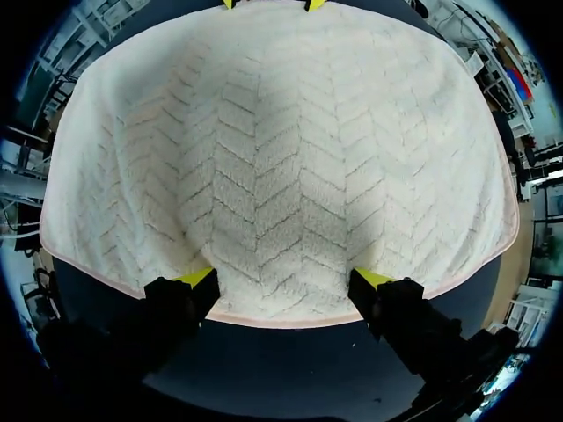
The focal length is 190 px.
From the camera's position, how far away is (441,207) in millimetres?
101

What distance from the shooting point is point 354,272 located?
0.317ft

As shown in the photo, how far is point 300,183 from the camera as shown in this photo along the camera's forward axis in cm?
10.4

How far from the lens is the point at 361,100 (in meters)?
0.106

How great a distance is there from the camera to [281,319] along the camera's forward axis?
0.320ft

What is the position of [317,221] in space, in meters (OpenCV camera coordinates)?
(0.017, 0.007, 0.102)

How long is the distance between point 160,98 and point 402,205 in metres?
0.205

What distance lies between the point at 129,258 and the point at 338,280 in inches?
6.04

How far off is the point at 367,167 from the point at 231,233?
0.090 m

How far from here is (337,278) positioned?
0.325ft

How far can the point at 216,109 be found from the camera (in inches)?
4.28

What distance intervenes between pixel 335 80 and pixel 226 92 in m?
0.079

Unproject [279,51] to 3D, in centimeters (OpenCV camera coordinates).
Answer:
(-0.5, -12.9, 11.1)

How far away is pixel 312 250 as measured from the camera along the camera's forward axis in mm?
101

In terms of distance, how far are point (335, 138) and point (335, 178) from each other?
0.085 ft

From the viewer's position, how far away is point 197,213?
0.343 feet

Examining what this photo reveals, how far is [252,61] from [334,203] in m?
0.126

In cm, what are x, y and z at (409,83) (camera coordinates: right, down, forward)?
(10.9, -11.0, 10.7)
